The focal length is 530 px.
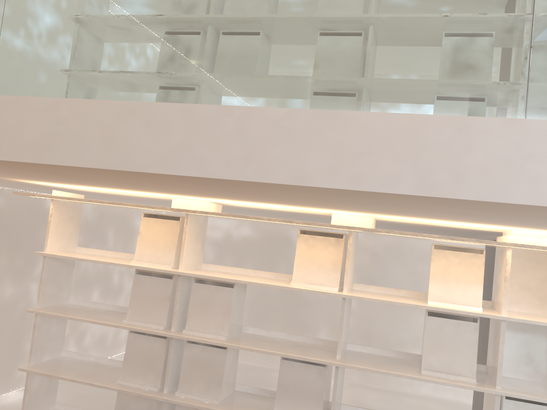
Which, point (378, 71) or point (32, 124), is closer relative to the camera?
point (378, 71)

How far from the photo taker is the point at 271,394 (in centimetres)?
302

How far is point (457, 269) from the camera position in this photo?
2.60 m

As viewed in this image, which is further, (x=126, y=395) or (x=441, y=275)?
(x=126, y=395)

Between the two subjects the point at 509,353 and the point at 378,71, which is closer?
the point at 378,71

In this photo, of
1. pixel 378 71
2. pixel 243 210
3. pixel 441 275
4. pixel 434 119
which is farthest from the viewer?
pixel 243 210

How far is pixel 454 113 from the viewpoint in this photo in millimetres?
1529

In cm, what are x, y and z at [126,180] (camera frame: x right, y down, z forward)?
(-58, -10, 208)

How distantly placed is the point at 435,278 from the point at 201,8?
1676 millimetres

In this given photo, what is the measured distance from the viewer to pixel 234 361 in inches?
118

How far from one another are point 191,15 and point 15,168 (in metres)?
0.96

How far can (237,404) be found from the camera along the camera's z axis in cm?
283

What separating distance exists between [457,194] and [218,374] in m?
1.88

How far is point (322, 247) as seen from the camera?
2.77 meters

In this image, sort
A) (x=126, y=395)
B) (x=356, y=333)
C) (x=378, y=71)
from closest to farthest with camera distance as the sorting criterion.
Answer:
(x=378, y=71) → (x=126, y=395) → (x=356, y=333)

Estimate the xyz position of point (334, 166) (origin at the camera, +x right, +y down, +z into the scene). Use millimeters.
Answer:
(172, -107, 1493)

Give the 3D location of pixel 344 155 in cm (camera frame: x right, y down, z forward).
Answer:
(20, -14, 149)

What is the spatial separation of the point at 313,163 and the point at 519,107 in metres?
0.59

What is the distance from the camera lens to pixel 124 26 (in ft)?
6.00

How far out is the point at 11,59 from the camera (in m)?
1.94

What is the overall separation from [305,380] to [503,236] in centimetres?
122

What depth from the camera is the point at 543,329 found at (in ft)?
8.81

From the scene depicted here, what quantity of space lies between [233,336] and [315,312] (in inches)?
158
